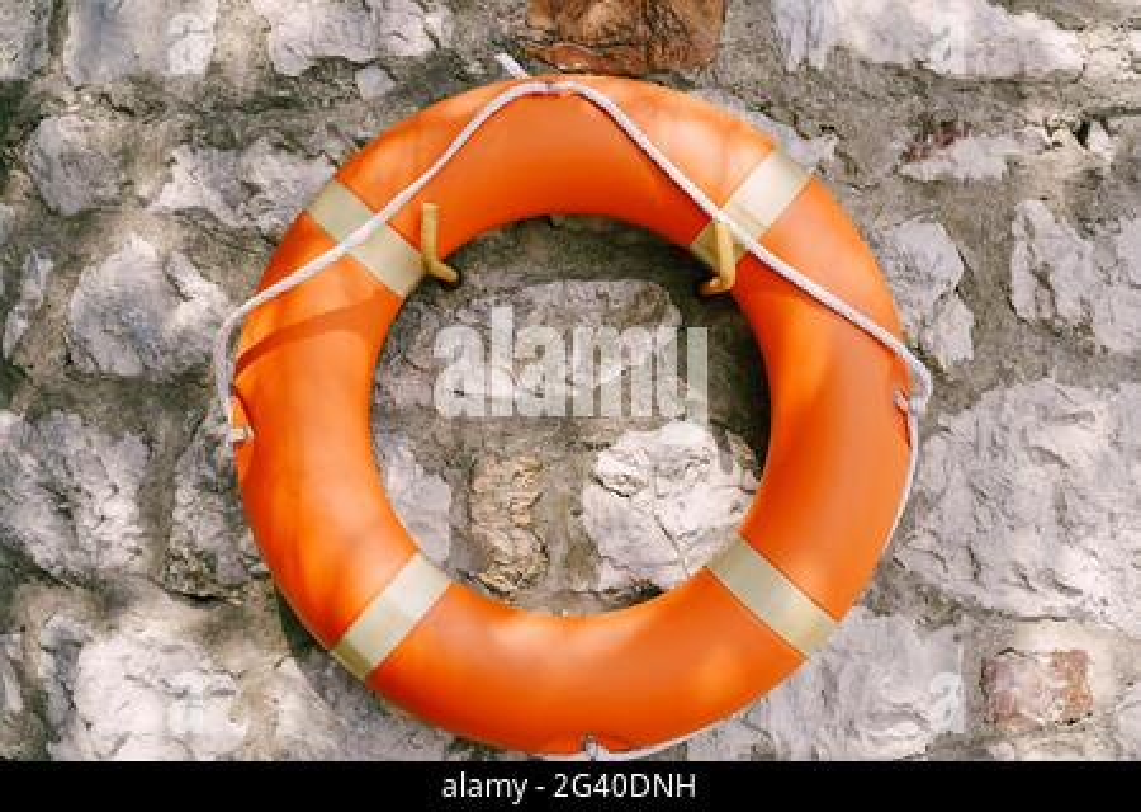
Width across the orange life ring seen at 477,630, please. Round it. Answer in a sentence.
The span of the orange life ring seen at 477,630 from edge to edge is 2 feet.

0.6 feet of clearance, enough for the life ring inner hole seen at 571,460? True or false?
False.

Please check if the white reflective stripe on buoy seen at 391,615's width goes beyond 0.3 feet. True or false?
False.

